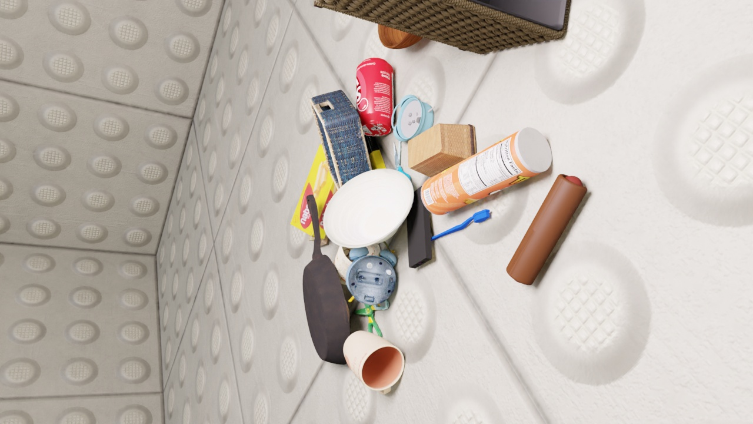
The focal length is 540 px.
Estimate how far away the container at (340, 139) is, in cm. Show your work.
Edge pixels: (328, 92), (352, 178)
True size parallel to the image plane ~ 17.6 cm
Apparent size = sqrt((352 - 328)**2 + (178 - 92)**2) = 89 px
Depth = focal length * true size / apparent size = 540 * 17.6 / 89 = 106.8 cm
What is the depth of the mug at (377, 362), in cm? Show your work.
Edge pixels: (345, 340), (400, 379)
True size parallel to the image plane ~ 12.0 cm
Apparent size = sqrt((400 - 345)**2 + (379 - 340)**2) = 67 px
Depth = focal length * true size / apparent size = 540 * 12.0 / 67 = 96.7 cm
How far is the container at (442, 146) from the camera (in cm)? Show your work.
Edge pixels: (408, 165), (475, 129)
True size parallel to the image plane ~ 12.3 cm
Apparent size = sqrt((475 - 408)**2 + (165 - 129)**2) = 76 px
Depth = focal length * true size / apparent size = 540 * 12.3 / 76 = 87.4 cm
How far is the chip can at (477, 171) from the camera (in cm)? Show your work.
Edge pixels: (423, 205), (548, 142)
True size parallel to the image plane ~ 20.2 cm
Apparent size = sqrt((548 - 423)**2 + (205 - 142)**2) = 140 px
Depth = focal length * true size / apparent size = 540 * 20.2 / 140 = 77.9 cm
